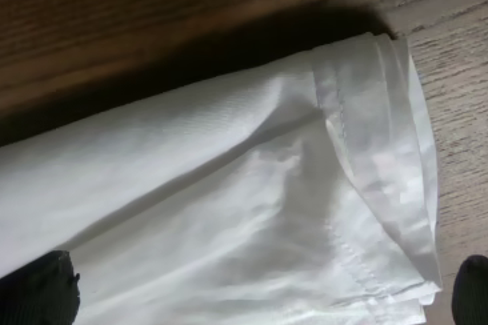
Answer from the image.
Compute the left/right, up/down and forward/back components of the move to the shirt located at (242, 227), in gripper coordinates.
8 mm left / 23 mm down / 46 mm forward

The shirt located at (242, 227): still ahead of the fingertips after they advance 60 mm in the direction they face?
no

